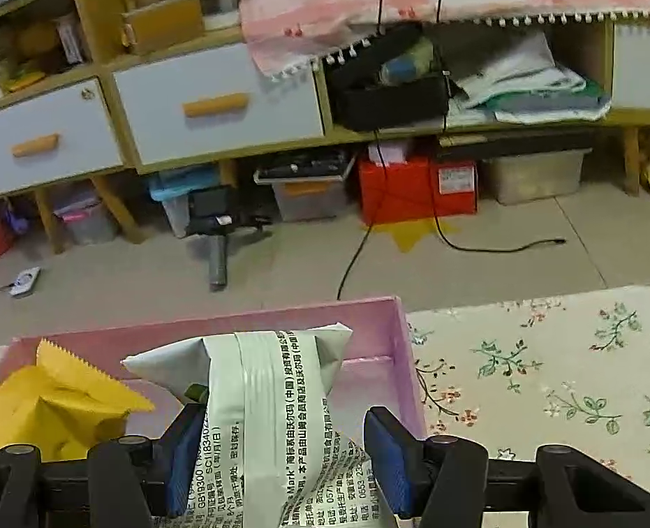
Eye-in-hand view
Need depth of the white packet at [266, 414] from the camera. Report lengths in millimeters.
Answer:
118 millimeters.
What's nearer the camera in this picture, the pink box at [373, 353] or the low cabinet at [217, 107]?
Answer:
The pink box.
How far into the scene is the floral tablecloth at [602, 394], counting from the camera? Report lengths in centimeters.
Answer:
25.0 centimeters.
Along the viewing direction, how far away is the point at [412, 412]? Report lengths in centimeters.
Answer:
21.7 centimeters.
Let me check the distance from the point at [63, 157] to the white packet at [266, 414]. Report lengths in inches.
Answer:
38.8 inches.
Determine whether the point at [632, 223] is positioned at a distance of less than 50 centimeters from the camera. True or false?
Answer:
False.
